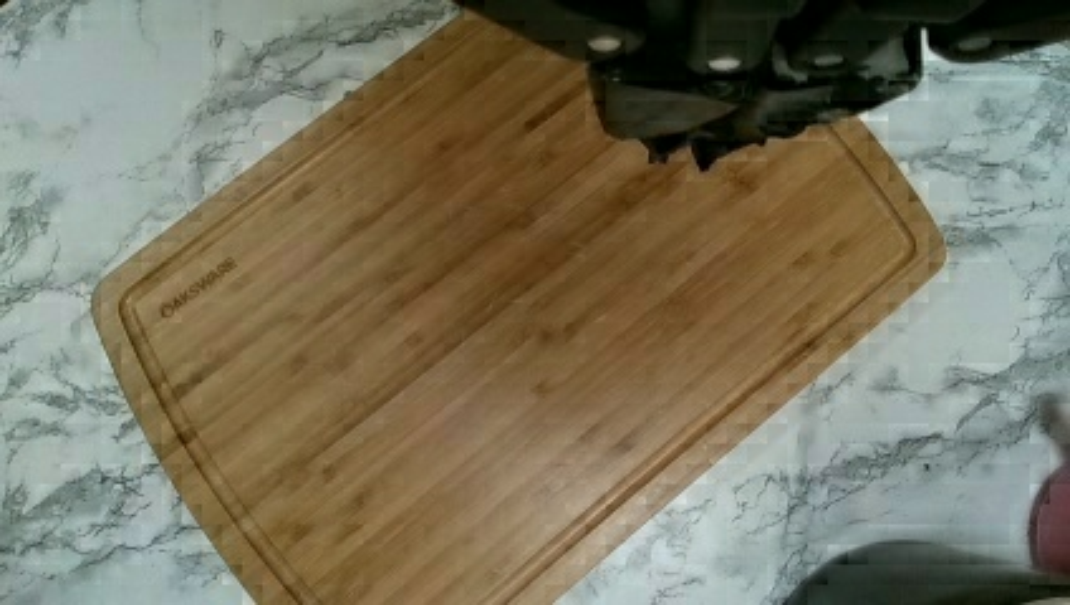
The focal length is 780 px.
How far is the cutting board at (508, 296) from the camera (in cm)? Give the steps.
Real size ≈ 29.7 cm
Edge pixels: (355, 92), (664, 503)
Size in the image = √((664 - 355)² + (503 - 92)²) = 514 px
Depth = focal length · real size / size in the image = 780 · 29.7 / 514 = 45.1 cm
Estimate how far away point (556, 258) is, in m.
0.437
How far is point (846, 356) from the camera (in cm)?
43.9
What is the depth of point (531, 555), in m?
0.411
